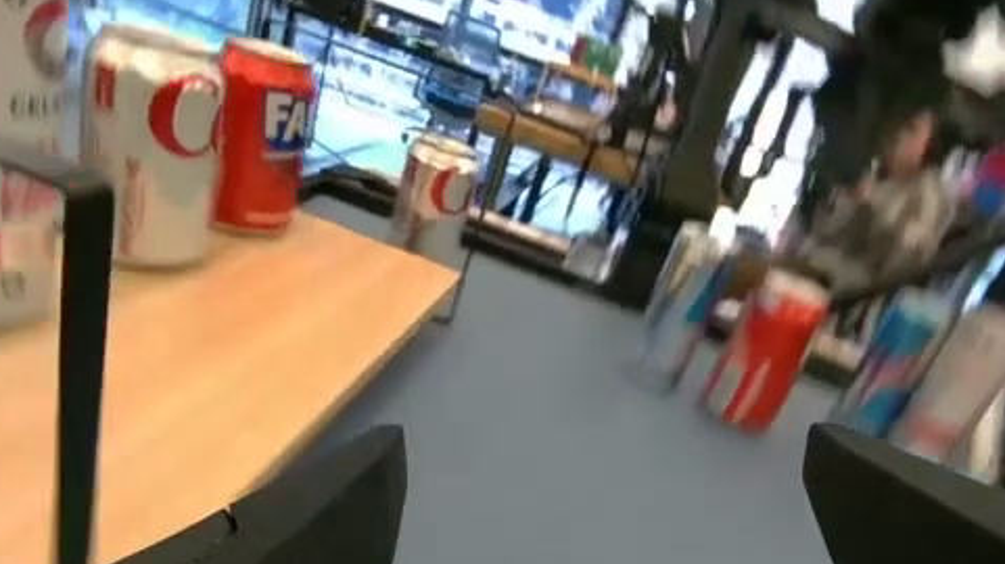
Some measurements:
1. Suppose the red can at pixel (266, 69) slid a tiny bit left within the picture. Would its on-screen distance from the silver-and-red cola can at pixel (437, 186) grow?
yes
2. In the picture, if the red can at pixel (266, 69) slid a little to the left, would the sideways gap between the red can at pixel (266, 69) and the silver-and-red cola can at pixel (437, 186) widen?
yes
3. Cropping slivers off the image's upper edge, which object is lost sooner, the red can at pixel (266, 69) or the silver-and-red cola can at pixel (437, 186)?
the red can
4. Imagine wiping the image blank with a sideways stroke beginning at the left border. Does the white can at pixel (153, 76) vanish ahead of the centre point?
yes
